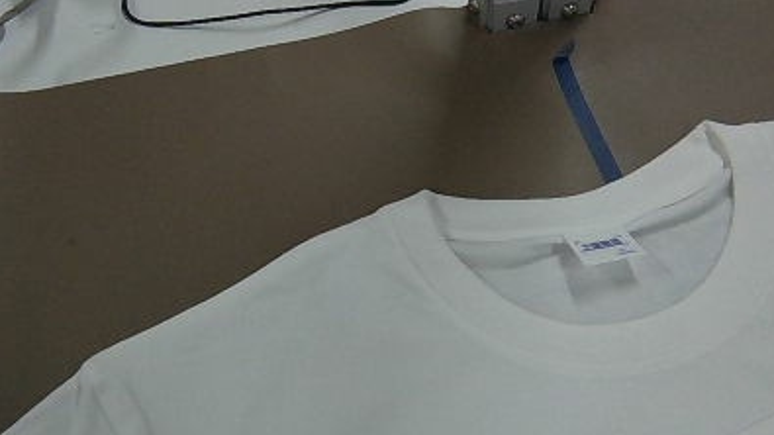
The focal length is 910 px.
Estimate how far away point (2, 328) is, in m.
0.435
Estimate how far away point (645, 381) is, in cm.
39.3
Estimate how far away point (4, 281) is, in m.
0.452
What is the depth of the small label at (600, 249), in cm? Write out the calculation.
True size ≈ 3.1 cm
Opposite edges: (574, 252), (638, 245)
Size in the image = sqrt((638 - 574)^2 + (252 - 245)^2) = 64 px
Depth = focal length * true size / size in the image = 910 * 3.1 / 64 = 44.1 cm
